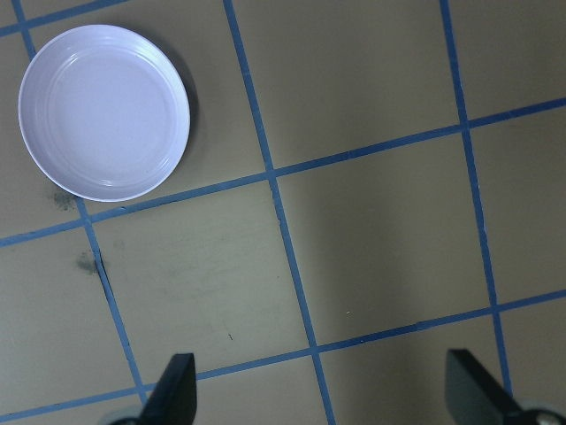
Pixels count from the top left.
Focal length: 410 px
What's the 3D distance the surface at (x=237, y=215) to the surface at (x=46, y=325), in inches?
11.6
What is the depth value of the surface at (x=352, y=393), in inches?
21.6
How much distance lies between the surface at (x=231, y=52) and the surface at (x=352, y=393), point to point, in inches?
18.2
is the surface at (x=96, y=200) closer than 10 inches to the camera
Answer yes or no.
no
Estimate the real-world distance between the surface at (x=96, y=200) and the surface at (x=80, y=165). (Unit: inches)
2.0
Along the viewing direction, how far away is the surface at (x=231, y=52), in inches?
18.9
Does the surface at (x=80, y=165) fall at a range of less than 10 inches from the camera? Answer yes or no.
no
